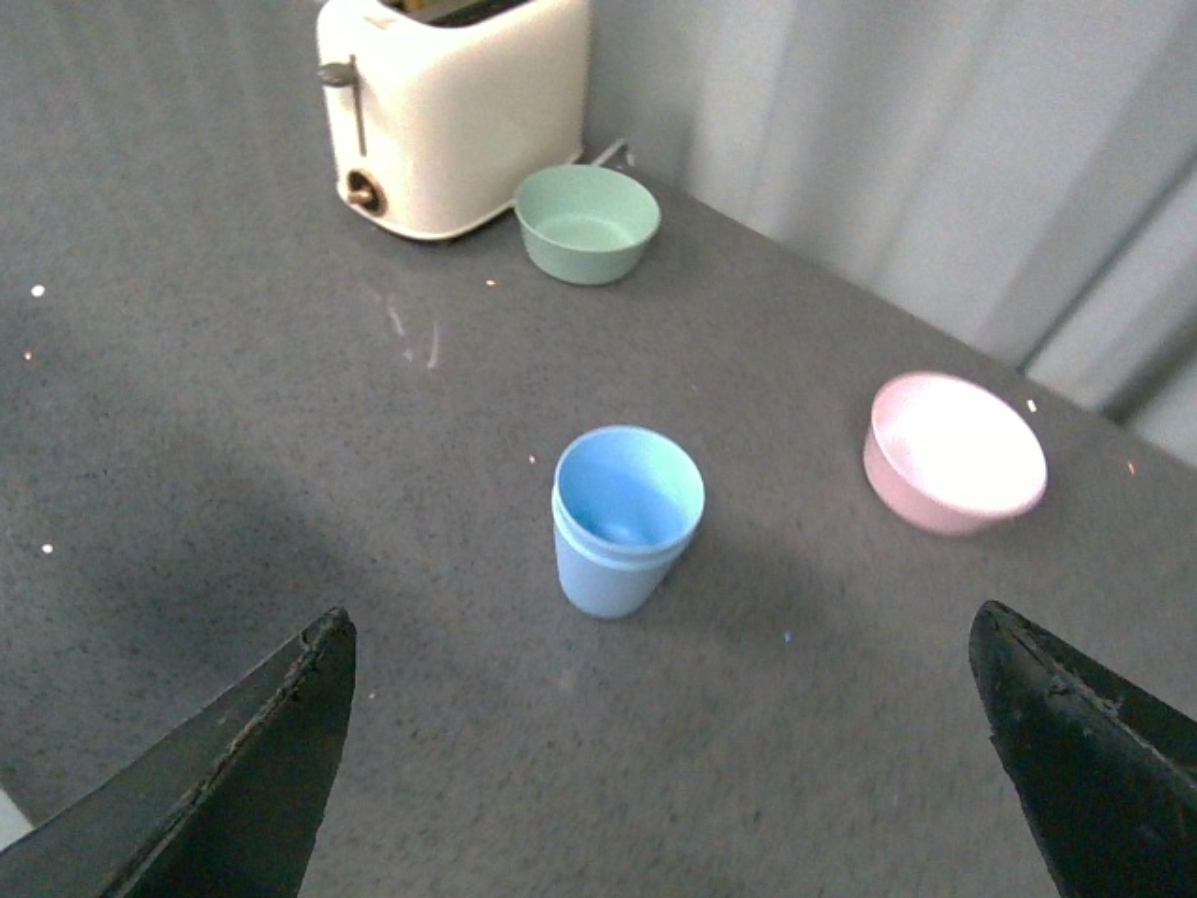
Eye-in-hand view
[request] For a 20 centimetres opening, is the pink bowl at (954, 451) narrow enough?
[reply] yep
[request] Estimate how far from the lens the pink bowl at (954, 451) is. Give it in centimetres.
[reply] From the viewpoint of this photo, the pink bowl at (954, 451) is 54.4 centimetres away.
